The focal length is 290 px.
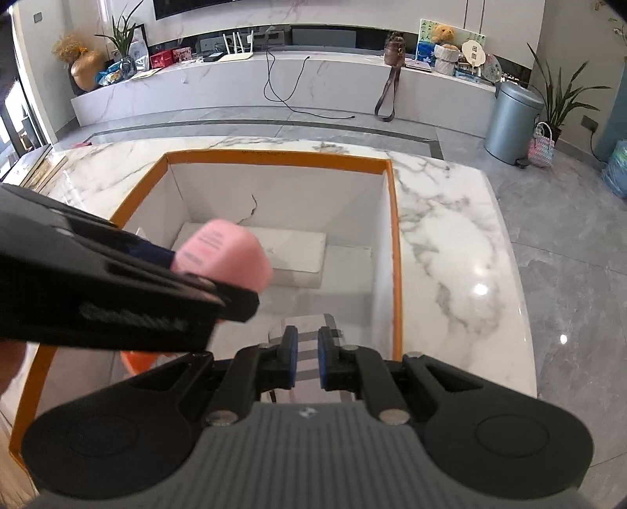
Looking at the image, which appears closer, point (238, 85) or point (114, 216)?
point (114, 216)

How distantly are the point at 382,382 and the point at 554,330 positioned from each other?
945 millimetres

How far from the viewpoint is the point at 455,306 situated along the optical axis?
0.885 feet

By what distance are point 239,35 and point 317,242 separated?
176.2 cm

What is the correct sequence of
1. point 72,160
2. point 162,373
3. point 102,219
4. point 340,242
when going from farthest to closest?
point 72,160 > point 340,242 > point 102,219 > point 162,373

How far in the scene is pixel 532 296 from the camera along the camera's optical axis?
2.380ft

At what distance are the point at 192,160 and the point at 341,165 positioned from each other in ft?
0.454

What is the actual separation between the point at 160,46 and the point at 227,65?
2.439 feet

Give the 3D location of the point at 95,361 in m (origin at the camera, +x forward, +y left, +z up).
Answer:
(0.225, 0.213, -0.100)

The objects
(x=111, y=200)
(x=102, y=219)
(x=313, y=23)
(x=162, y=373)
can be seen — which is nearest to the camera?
(x=162, y=373)

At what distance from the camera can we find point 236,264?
147 mm

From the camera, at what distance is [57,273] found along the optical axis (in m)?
0.046

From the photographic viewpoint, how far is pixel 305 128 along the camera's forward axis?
1333 millimetres

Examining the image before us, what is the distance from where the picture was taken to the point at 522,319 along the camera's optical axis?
0.256 meters

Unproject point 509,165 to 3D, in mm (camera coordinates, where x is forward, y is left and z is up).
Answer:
(1186, -1027, 498)

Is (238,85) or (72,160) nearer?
(72,160)

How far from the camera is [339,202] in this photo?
0.869 ft

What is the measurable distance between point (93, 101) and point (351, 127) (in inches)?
81.02

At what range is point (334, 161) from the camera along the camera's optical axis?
0.233 meters

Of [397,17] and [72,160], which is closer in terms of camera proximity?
[72,160]

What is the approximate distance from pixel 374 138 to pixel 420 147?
220 millimetres

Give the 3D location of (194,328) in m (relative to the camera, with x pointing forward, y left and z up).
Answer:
(0.085, 0.035, -0.020)

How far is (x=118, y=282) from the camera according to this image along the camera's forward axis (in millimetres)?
60
